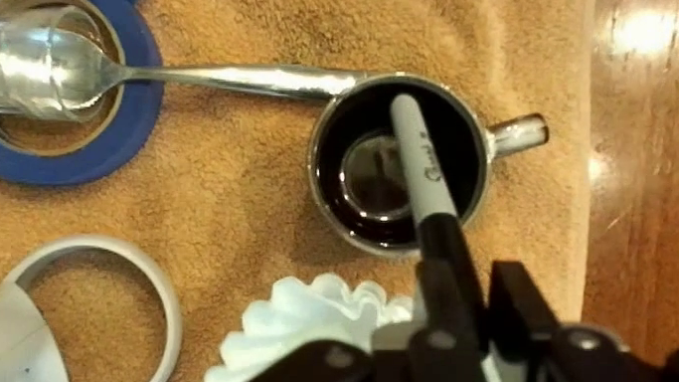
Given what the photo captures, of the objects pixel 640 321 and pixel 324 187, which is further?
pixel 640 321

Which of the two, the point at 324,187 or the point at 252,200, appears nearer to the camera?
the point at 324,187

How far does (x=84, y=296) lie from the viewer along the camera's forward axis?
14.80 inches

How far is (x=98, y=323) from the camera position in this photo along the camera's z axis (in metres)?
0.375

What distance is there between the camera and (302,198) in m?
0.371

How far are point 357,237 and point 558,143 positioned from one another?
0.458 feet

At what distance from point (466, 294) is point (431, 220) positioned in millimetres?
37

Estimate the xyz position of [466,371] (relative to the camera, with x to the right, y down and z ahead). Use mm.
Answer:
(20, 29, 116)

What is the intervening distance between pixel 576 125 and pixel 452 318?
26.7 cm

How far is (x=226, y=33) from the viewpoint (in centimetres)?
37.7

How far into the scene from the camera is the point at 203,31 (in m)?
0.374

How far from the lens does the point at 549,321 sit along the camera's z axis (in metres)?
0.136

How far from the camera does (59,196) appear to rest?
0.375 meters

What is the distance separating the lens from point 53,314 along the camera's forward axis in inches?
14.77

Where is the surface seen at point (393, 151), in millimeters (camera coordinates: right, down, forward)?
(27, -19, 365)

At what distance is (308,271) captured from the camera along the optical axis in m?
0.373

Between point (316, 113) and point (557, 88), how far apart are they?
0.406ft

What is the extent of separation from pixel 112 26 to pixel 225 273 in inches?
5.23

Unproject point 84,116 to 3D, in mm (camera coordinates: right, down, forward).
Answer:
(-119, -34, 341)

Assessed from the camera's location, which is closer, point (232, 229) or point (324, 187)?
point (324, 187)
